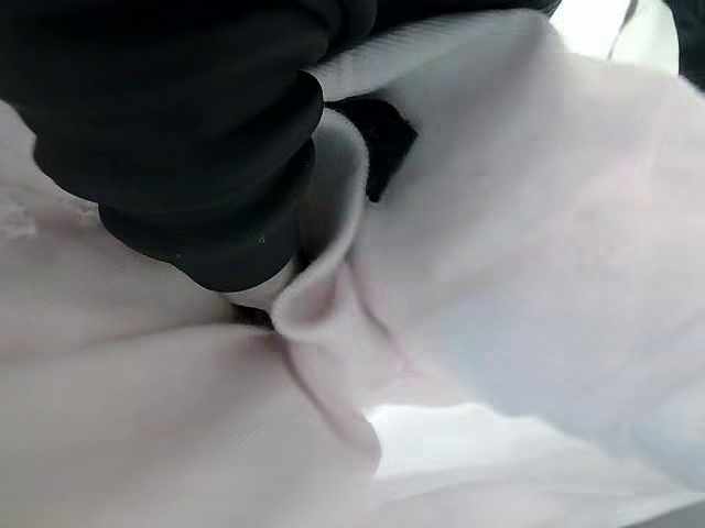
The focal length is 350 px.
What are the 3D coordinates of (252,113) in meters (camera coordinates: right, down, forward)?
(-0.013, -0.025, 0.051)

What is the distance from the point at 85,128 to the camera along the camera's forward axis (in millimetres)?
48

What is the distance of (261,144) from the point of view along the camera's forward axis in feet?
0.179

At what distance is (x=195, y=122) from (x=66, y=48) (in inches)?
0.59

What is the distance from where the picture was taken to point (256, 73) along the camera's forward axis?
0.150 ft

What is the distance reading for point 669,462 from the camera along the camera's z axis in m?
0.104

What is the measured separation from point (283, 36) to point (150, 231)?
41mm

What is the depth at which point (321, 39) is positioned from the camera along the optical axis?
1.90 inches

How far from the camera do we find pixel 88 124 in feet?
0.157

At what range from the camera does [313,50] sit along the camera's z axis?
1.93 inches

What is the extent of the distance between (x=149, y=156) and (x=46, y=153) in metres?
0.019

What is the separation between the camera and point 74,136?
0.051 meters

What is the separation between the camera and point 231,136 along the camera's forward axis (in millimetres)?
52

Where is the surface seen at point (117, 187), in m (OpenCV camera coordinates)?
(-0.037, -0.015, 0.058)

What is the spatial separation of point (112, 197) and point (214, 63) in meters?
0.032

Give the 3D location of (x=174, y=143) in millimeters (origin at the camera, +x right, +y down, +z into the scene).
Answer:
(-24, -20, 50)
